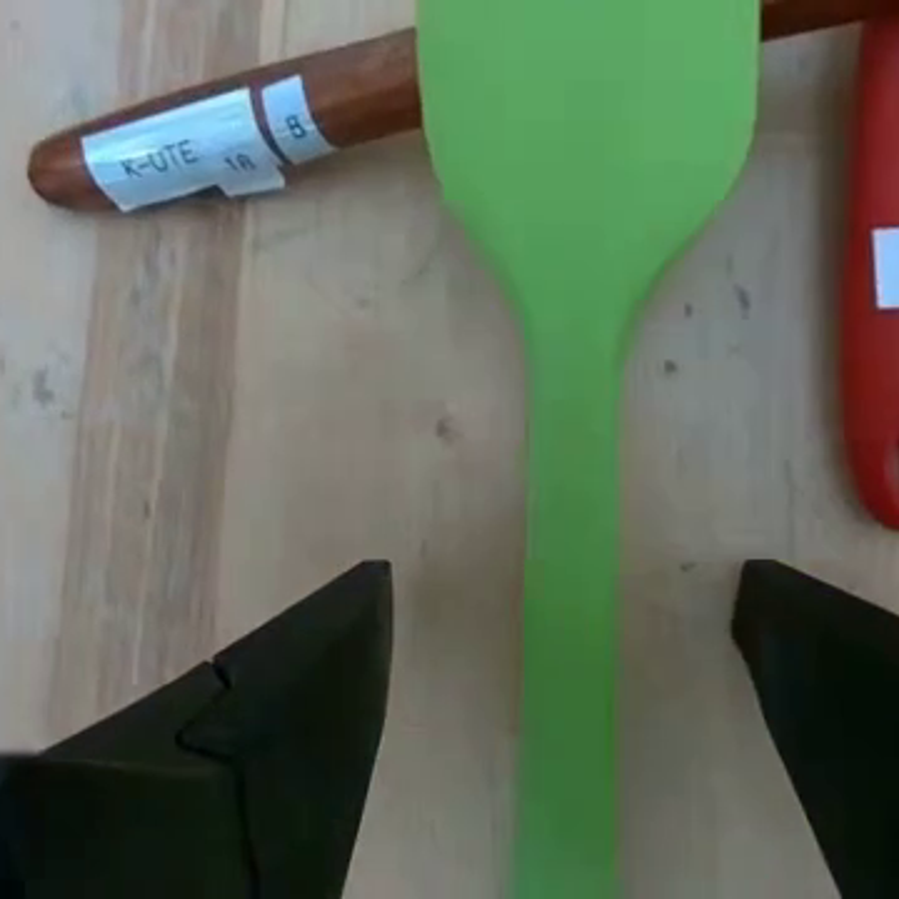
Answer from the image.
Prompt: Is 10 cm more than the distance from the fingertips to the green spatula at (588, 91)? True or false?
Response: true

